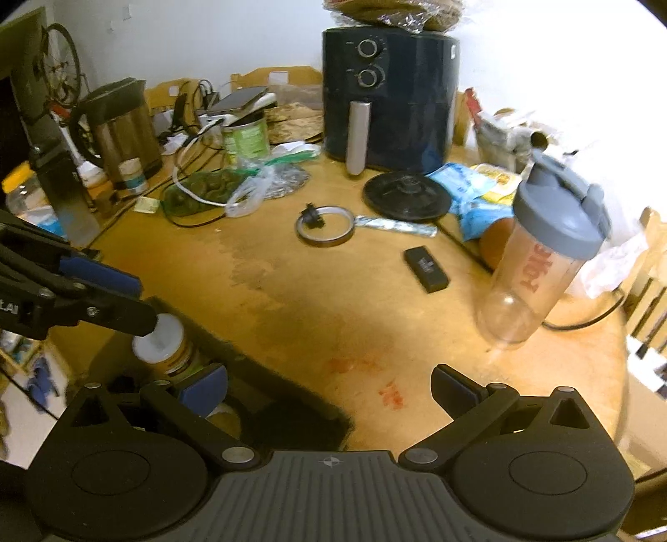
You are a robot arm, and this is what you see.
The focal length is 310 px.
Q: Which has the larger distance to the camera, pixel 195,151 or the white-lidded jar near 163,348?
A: pixel 195,151
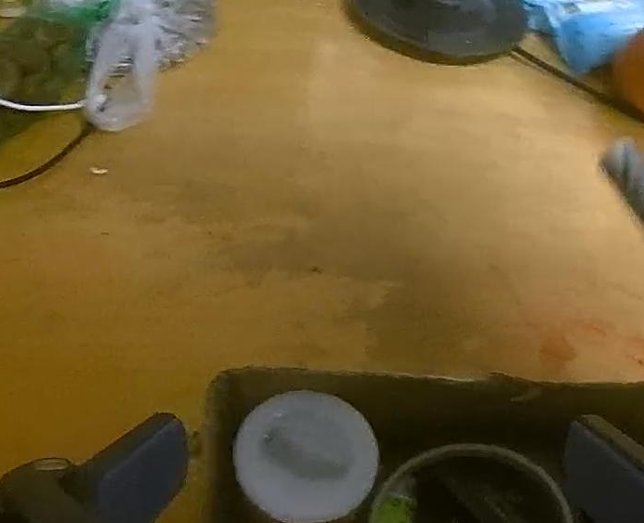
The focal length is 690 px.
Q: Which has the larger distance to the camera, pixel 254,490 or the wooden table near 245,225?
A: the wooden table near 245,225
